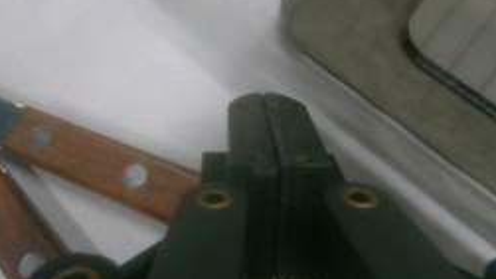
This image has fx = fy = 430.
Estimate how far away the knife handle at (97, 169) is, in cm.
10.5
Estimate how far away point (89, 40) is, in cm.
13.4
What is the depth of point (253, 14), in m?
0.136
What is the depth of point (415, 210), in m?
0.113
